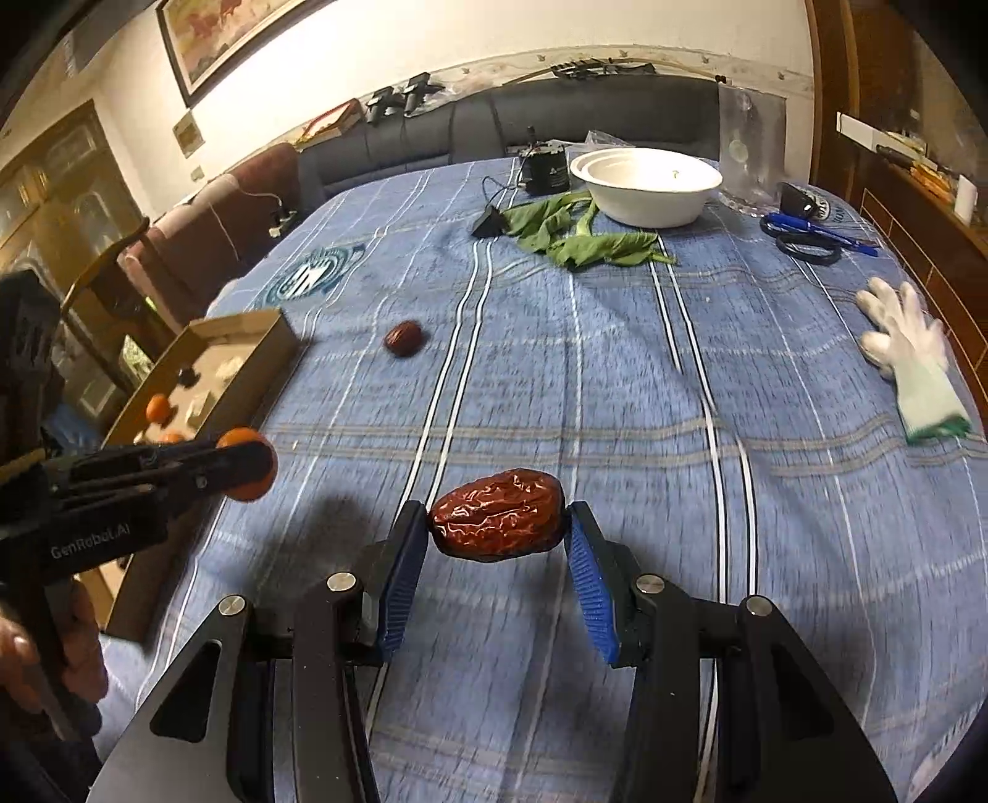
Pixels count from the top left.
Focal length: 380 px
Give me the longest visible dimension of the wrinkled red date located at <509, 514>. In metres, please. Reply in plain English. around 0.041 m
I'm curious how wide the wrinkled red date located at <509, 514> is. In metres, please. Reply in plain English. I'd estimate 0.026 m.
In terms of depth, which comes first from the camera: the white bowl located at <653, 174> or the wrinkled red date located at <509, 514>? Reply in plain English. Pretty sure it's the wrinkled red date.
